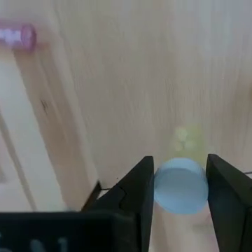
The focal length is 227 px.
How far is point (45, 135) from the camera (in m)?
0.24
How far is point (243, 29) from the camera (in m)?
0.16
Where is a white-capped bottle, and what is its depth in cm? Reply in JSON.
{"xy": [180, 185], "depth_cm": 9.3}
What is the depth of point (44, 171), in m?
0.26
